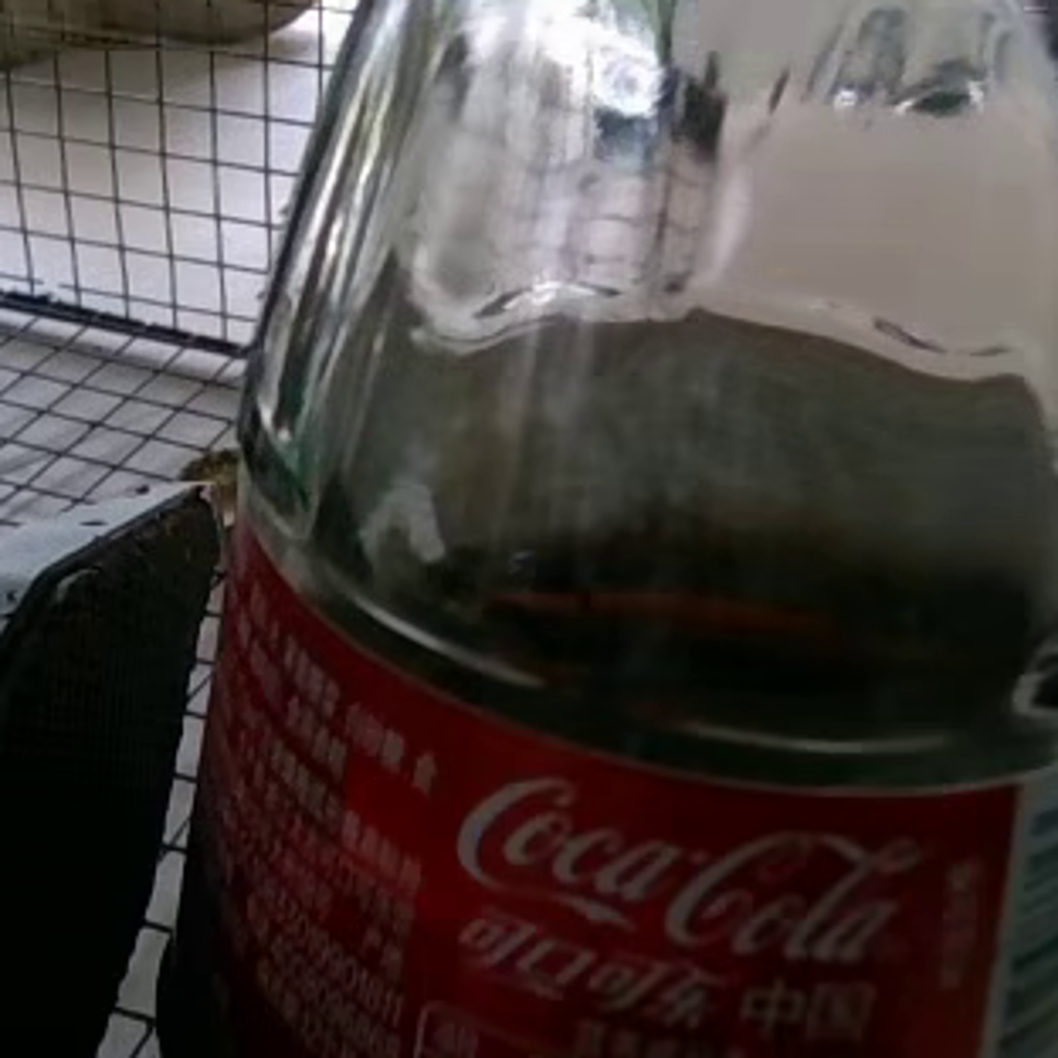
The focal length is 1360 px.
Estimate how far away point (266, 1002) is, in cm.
6.5
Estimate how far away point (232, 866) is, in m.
0.067
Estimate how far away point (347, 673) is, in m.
0.060
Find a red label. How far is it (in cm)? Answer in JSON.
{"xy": [540, 991], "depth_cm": 5.6}
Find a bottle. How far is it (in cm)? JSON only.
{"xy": [693, 890], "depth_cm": 5.6}
